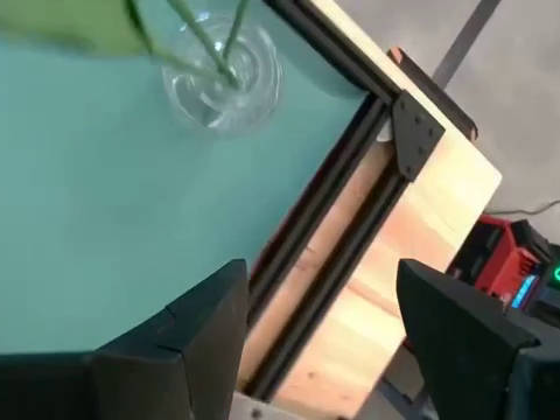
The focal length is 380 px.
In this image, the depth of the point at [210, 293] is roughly 3.2 inches.
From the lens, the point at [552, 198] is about 67.2 inches away.
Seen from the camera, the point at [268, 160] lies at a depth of 12.5 inches.
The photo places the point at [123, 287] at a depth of 11.6 inches.
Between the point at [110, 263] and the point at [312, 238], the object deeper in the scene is the point at [312, 238].
